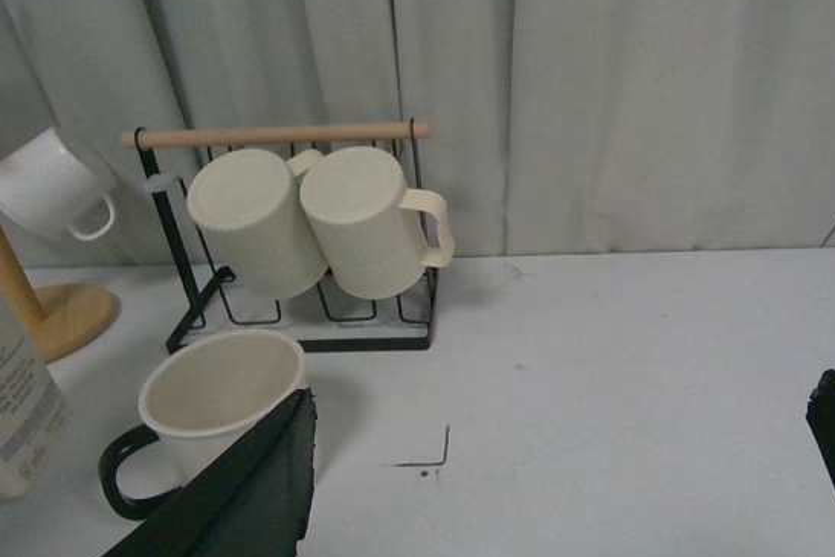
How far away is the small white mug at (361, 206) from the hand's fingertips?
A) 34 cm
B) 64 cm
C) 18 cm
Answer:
A) 34 cm
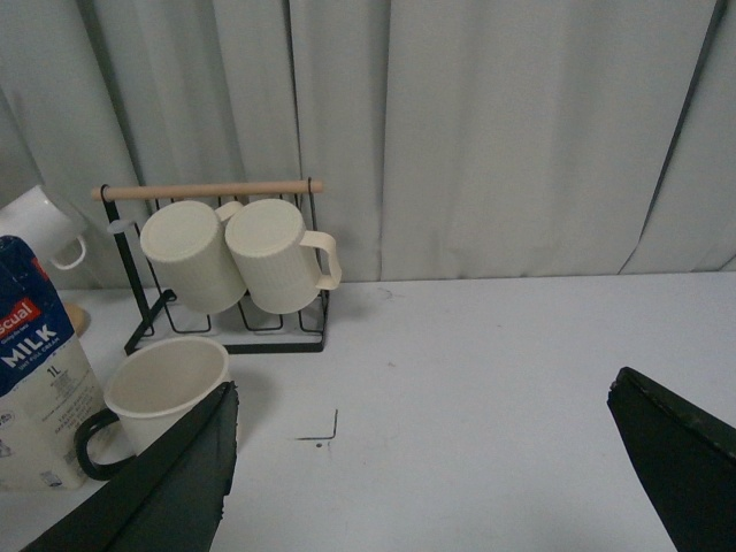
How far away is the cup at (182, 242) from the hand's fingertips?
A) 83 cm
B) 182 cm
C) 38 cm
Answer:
C) 38 cm
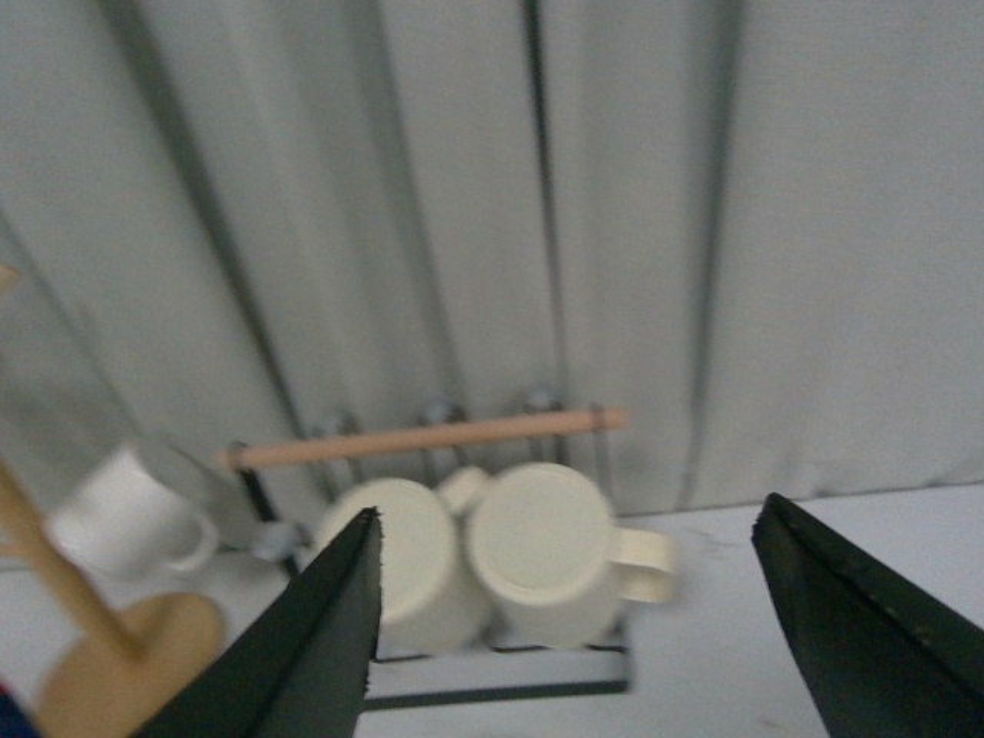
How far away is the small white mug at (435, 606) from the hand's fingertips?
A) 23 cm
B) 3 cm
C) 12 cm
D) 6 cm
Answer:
A) 23 cm
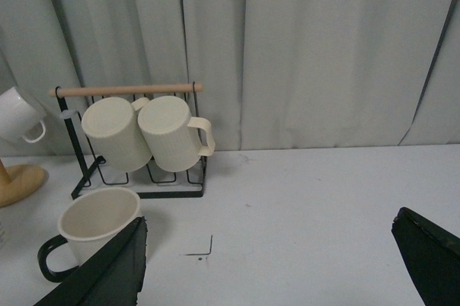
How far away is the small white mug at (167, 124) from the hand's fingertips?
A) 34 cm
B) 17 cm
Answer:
A) 34 cm
